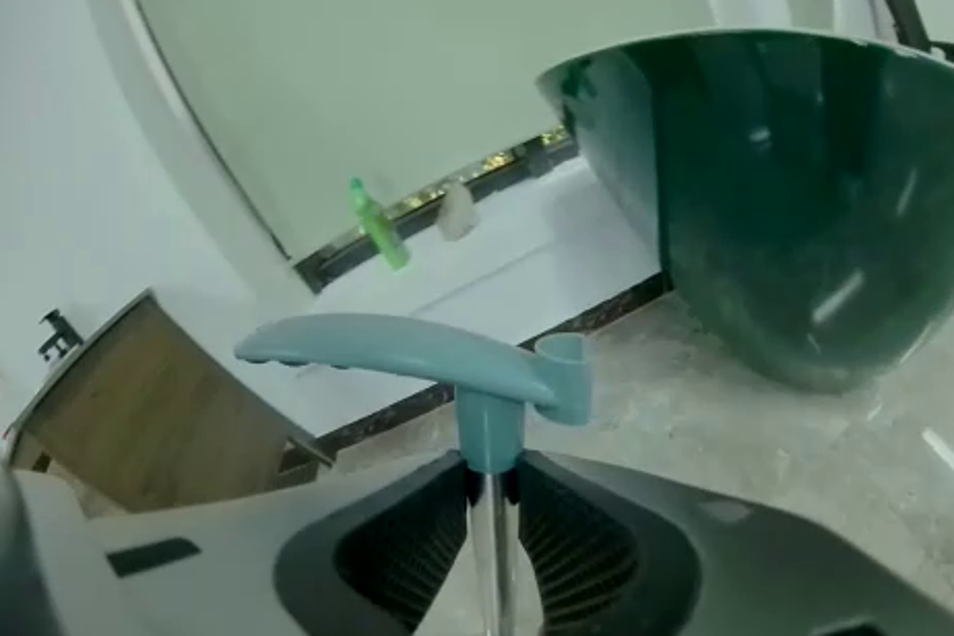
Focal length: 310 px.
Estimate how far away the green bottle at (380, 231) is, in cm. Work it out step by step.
Physical size ≈ 23.5 cm
Edge pixels: (349, 185), (403, 265)
Apparent size = √((403 − 349)² + (265 − 185)²) = 97 px
Distance from the camera = focal length × physical size / apparent size = 310 × 23.5 / 97 = 75.1 cm
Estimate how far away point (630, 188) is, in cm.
36.6
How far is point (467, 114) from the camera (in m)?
0.726
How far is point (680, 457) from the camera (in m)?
0.566
